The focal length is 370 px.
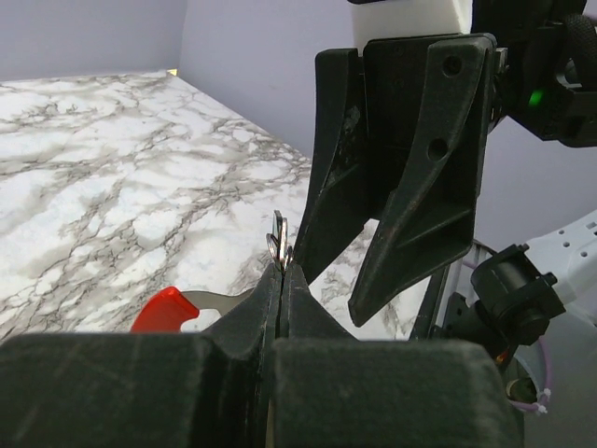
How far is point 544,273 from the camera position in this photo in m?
0.375

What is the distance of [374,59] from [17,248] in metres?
0.374

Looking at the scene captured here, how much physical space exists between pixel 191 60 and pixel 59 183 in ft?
1.740

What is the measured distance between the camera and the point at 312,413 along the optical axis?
0.030 metres

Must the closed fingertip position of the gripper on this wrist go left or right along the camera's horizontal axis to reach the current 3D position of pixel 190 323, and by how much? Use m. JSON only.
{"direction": "left", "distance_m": 0.103}

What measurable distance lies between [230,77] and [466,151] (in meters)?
0.757

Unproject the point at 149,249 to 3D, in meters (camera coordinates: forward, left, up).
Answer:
(0.414, 0.172, -0.024)

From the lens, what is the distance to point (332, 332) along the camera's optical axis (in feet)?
0.270

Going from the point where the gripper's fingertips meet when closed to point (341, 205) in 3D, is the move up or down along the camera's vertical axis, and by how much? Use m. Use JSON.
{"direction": "up", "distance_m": 0.031}

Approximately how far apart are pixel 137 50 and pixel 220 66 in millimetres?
172

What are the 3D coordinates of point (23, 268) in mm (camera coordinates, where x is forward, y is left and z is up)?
(340, 261, -38)

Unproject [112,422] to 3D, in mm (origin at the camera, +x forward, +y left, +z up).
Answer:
(29, 15, -16)

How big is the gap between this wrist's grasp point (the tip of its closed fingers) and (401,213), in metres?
0.055

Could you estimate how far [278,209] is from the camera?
22.43 inches

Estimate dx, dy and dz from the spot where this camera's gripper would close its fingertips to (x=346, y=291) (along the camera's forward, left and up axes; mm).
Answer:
(333, -66, -64)

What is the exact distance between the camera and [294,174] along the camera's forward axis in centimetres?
67.4

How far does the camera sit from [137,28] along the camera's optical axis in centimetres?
72.1

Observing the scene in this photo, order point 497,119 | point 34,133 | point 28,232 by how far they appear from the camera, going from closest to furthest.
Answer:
point 497,119 < point 28,232 < point 34,133

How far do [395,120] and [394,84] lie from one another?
0.018 metres

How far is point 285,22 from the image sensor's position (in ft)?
2.346

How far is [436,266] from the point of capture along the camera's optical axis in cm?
18.0

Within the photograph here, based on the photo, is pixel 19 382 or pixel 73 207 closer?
pixel 19 382

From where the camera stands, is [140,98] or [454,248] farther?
[140,98]

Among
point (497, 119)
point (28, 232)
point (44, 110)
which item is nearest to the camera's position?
point (497, 119)

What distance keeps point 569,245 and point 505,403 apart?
1.415ft

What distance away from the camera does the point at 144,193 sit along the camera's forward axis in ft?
1.583

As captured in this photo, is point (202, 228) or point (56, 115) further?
point (56, 115)
